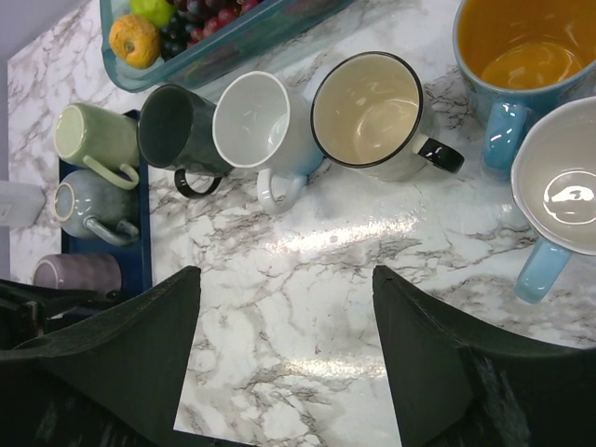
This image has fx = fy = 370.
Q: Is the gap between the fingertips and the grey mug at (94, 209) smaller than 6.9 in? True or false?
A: false
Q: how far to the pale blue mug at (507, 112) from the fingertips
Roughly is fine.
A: approximately 6 in
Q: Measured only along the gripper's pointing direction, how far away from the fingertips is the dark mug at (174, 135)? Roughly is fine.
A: approximately 11 in
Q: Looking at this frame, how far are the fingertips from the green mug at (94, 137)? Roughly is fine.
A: approximately 17 in
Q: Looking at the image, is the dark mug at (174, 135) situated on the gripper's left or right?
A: left
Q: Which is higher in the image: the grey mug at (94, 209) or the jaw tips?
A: the grey mug at (94, 209)
